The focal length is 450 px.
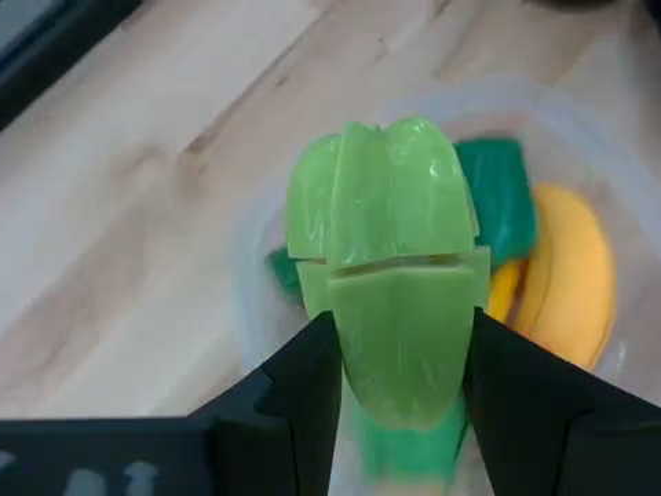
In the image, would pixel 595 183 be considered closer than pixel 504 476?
No

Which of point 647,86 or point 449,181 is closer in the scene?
point 449,181

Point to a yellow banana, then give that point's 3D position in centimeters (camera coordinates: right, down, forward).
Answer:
[570,284], at (9.6, 1.4, 17.1)

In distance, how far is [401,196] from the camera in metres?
0.09

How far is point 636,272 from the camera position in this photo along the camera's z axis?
0.20 m

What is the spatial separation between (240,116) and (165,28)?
80mm

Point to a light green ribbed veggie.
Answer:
(389,263)

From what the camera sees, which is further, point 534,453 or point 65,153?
point 65,153

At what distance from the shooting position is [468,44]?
248 millimetres

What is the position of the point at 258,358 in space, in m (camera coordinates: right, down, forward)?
(-0.034, 0.053, 0.217)

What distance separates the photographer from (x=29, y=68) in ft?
0.87

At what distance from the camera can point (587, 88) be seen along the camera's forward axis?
23.2 centimetres

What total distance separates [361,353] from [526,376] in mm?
32

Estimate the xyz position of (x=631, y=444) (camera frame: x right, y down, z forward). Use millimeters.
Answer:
(32, 21, 44)

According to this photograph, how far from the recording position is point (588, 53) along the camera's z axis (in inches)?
9.33

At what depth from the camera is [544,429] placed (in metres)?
0.06

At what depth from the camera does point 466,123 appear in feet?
0.77

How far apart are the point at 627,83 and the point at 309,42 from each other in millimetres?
177

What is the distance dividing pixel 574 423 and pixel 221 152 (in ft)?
0.75
